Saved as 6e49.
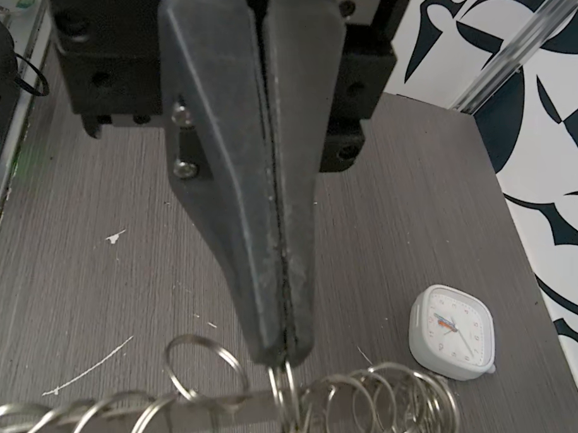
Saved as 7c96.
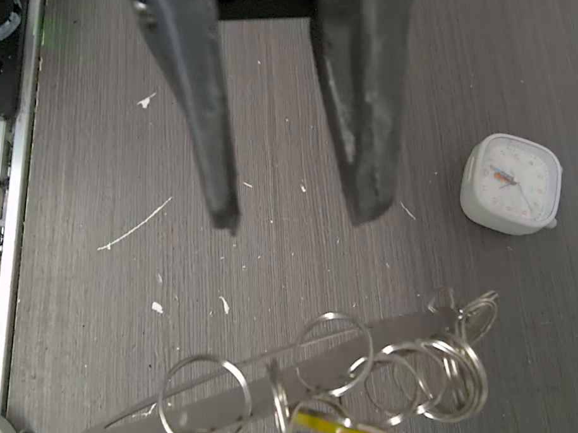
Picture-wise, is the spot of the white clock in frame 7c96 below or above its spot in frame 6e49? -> above
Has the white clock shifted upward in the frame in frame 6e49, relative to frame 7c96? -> no
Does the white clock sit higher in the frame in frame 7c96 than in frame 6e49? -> yes
